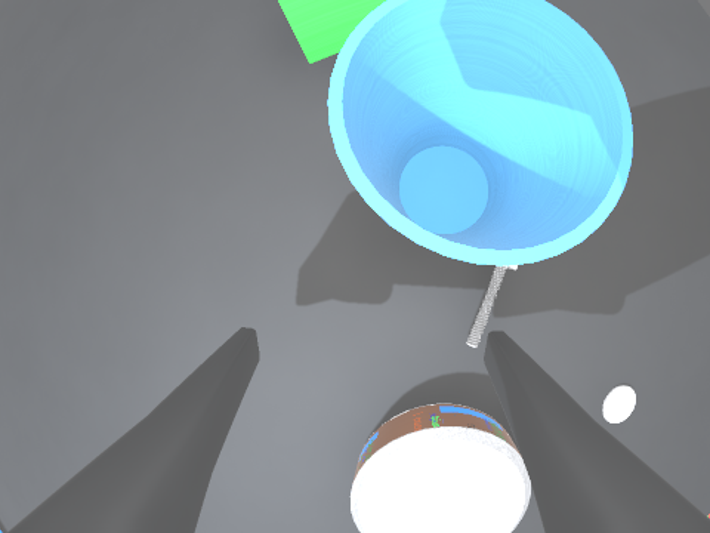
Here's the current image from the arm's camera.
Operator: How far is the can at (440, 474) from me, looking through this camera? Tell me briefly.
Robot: Approximately 136 millimeters.
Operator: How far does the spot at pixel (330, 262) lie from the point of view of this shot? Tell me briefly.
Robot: Depth: 176 millimeters.
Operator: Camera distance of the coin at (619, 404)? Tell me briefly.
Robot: The depth is 155 millimeters.
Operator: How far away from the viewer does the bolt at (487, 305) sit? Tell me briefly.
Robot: Looks like 157 millimeters.
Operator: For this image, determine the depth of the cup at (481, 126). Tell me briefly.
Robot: 134 millimeters from the camera.
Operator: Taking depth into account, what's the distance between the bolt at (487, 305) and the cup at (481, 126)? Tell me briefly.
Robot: About 78 millimeters.
